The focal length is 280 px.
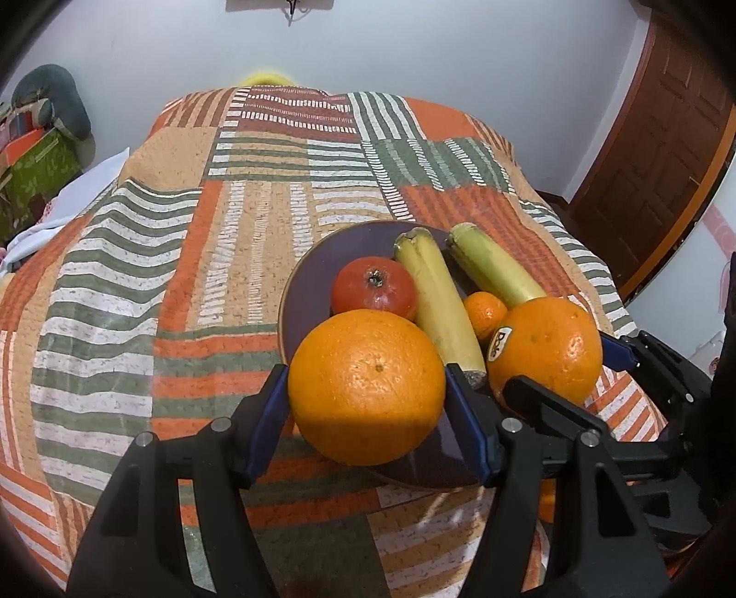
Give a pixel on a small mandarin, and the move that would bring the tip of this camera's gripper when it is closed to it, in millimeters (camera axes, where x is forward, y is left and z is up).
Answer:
[485, 313], offset (37, -73, 24)

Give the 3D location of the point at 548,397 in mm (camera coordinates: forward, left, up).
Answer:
(94, -73, -41)

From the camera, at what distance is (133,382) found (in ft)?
0.38

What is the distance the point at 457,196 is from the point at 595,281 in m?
0.21

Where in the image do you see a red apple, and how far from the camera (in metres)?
(374, 288), 0.139 metres

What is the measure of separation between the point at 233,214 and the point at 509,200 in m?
0.35

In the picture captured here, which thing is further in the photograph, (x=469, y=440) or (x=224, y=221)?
(x=224, y=221)

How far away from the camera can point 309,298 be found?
0.530 feet

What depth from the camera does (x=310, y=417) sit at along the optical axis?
3.63 inches

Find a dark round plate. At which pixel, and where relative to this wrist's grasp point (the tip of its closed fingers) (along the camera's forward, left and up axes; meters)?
(308, 285), offset (0.035, 0.036, 0.041)

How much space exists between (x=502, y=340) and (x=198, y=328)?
0.17 meters

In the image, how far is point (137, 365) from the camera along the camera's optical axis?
121 mm

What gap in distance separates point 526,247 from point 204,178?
0.36 metres

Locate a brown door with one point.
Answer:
(666,152)

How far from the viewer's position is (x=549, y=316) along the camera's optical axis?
4.73 inches

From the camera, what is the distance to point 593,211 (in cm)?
148.6

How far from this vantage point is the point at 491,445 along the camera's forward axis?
0.218ft

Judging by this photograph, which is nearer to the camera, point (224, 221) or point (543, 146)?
point (224, 221)

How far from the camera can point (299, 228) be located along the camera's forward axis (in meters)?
0.24

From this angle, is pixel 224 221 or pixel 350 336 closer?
pixel 350 336

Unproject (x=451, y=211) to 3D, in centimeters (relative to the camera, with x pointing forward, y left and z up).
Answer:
(29.2, -9.0, 9.3)
